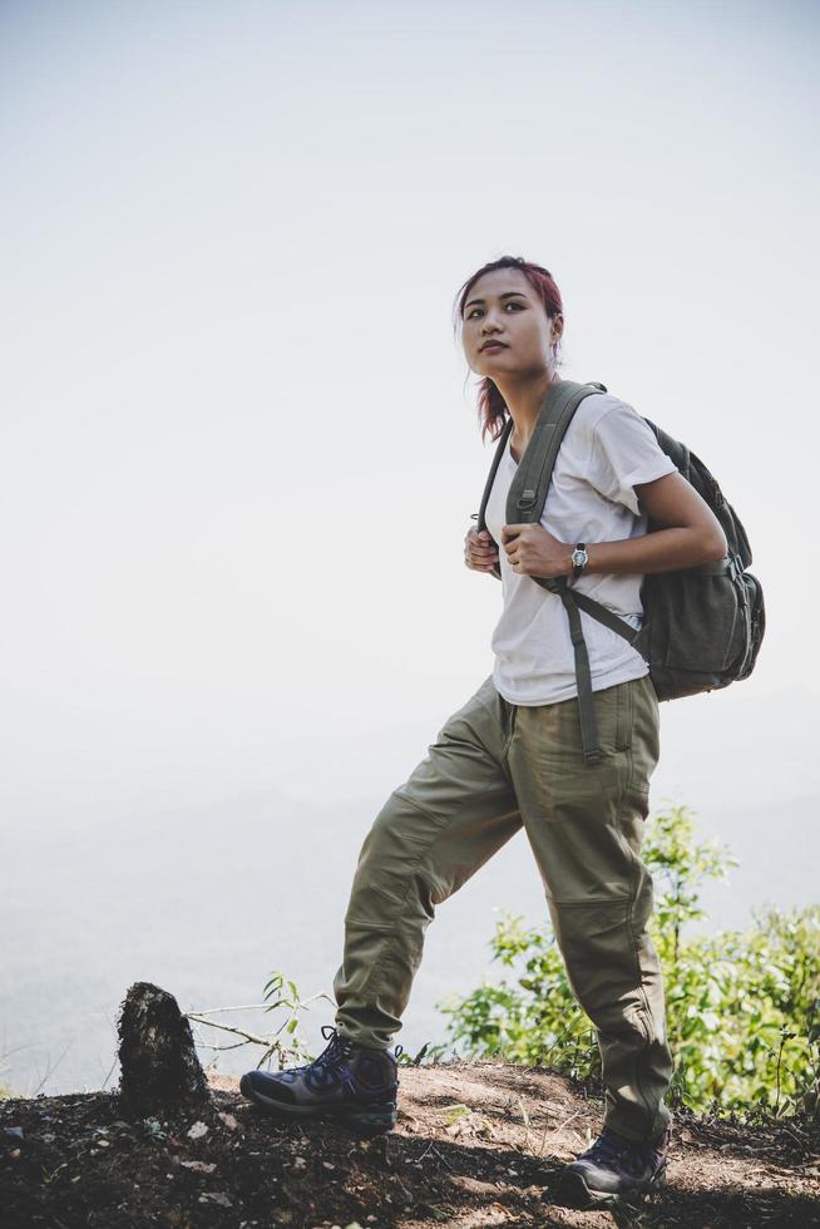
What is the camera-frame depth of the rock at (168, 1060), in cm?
228.1
